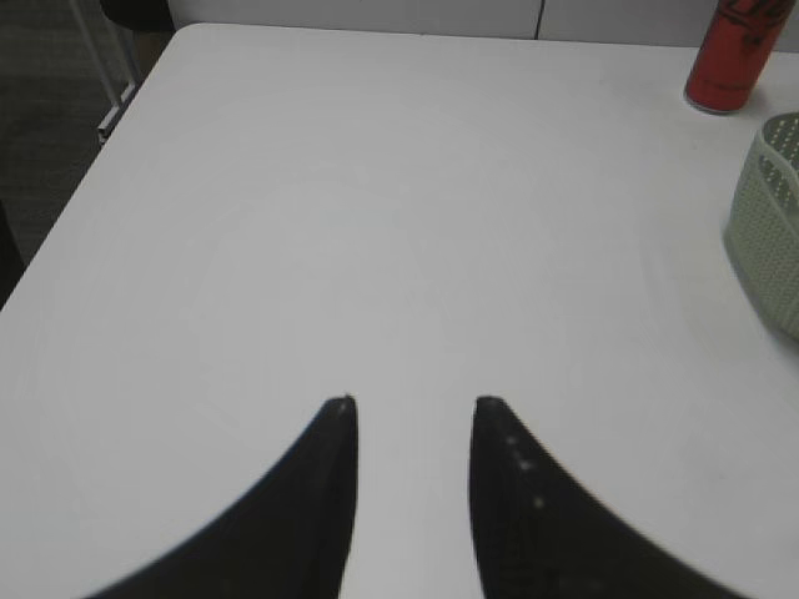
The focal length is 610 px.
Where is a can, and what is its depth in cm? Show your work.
Position in the image: (737, 56)
Opposite edges: (705, 35), (765, 63)
Size in the image = sqrt((765 - 705)^2 + (63 - 35)^2) = 66 px
Real size: about 5.8 cm
Distance = focal length * real size / size in the image = 610 * 5.8 / 66 = 53.6 cm
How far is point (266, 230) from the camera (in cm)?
48.8
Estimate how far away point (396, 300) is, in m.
0.439
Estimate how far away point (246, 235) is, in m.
0.486
